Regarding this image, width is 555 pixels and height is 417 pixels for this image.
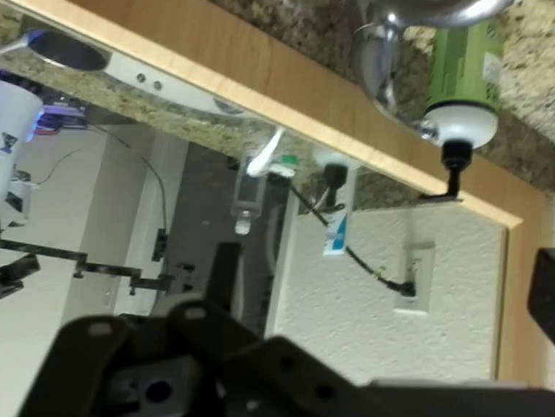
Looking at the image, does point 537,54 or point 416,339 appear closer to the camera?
point 537,54

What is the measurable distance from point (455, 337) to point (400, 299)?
0.129m

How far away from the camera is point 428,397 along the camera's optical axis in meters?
0.092

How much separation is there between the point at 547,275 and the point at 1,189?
114.0cm

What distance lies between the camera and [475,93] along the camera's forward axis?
477 mm

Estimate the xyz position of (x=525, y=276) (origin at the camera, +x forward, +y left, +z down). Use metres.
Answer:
(0.714, -0.337, 0.092)

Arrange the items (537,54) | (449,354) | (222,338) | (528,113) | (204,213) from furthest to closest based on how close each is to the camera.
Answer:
(204,213) > (449,354) > (528,113) > (537,54) > (222,338)

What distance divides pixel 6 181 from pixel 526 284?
3.282 feet

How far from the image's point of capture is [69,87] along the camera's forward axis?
89.3cm

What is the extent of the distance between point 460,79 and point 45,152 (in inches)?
81.86

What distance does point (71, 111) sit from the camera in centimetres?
120.4

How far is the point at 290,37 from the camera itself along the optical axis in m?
0.471

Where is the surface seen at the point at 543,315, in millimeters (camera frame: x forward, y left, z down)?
(152, -77, 31)

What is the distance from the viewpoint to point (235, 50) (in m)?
0.434

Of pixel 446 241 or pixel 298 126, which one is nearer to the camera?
pixel 298 126

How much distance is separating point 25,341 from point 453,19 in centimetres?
248.9

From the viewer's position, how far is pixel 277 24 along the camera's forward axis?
1.519 feet

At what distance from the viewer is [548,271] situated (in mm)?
149

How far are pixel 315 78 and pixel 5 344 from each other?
2.360 metres

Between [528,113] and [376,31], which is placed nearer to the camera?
[376,31]

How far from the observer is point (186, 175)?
7.587 ft

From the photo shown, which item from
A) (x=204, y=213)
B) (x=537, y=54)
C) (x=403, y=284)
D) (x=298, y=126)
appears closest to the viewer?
(x=298, y=126)

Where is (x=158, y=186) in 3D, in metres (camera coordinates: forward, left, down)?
(2.318, 0.513, -0.096)
